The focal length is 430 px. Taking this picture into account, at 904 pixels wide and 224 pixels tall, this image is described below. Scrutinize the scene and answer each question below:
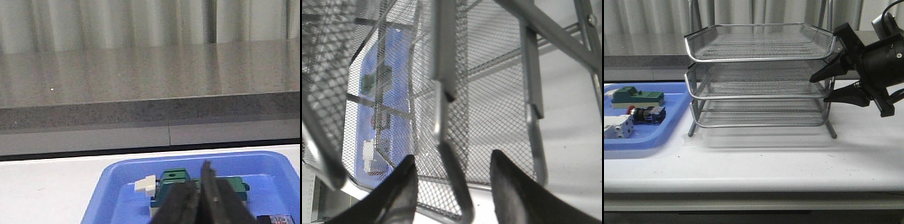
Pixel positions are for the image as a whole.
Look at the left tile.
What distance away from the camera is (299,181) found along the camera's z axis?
0.52m

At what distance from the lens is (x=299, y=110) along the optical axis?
0.69m

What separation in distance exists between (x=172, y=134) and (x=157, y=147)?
0.125 feet

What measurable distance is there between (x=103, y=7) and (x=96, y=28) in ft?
0.23

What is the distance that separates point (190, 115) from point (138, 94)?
0.10 meters

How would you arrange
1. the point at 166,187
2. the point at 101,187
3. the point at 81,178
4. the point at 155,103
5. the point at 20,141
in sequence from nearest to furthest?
the point at 166,187, the point at 101,187, the point at 81,178, the point at 155,103, the point at 20,141

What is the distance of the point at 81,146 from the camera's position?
753mm

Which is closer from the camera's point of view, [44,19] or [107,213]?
[107,213]

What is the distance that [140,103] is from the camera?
714 millimetres

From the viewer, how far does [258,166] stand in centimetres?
61.2

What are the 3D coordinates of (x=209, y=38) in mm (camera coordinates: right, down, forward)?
(184, -229, 1315)

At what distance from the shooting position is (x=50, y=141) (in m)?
0.76

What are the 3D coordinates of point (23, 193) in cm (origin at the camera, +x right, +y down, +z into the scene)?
(-17.9, 11.8, 64.1)

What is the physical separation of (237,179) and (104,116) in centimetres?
27.4

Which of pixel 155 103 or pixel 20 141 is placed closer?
pixel 155 103

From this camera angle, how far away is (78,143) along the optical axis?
0.75 m

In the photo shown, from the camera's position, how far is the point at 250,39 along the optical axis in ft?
4.19
